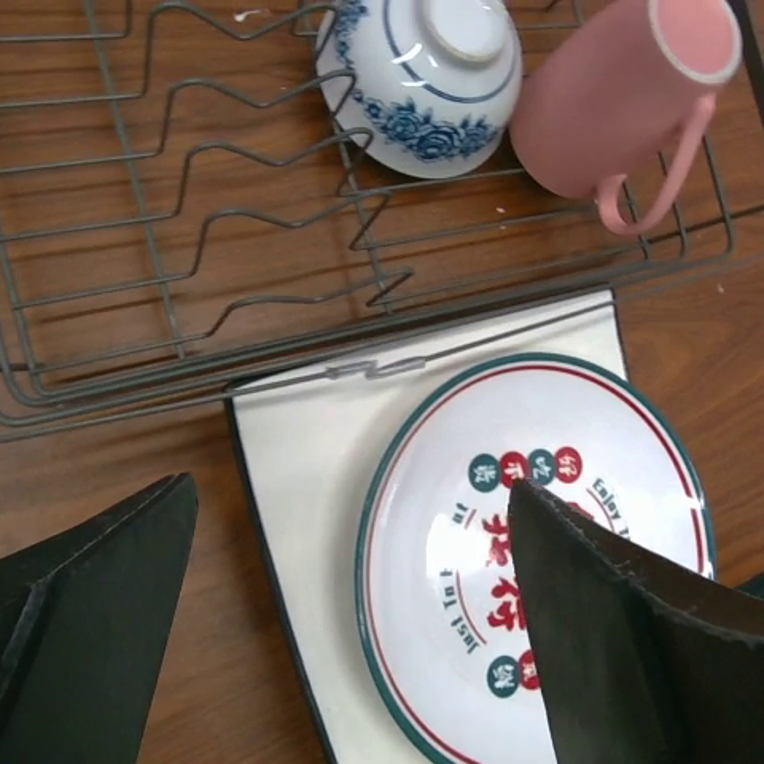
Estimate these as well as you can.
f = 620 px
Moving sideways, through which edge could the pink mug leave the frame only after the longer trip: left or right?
Left.

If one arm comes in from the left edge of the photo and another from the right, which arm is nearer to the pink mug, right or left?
Right.

